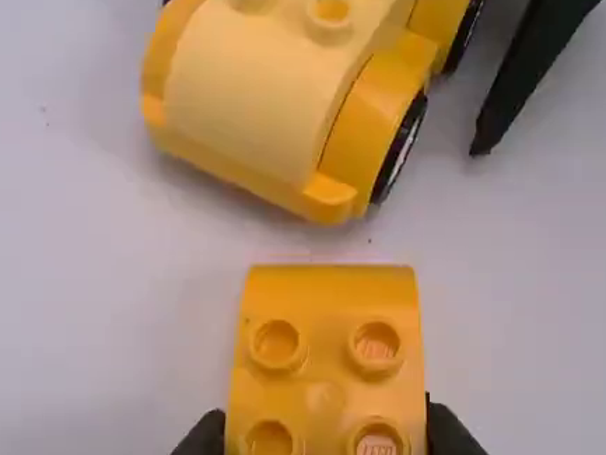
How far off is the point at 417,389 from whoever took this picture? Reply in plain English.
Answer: Roughly 87 mm.
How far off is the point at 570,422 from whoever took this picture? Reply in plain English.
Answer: Roughly 110 mm.
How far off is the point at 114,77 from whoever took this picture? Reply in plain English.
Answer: Roughly 147 mm.
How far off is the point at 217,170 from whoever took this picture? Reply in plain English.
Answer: Roughly 116 mm.
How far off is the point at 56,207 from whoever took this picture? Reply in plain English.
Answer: Roughly 127 mm.
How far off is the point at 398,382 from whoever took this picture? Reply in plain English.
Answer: Roughly 88 mm.
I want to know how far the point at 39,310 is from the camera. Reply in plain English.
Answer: Roughly 115 mm from the viewpoint.
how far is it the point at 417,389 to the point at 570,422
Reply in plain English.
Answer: About 45 mm, straight-line.
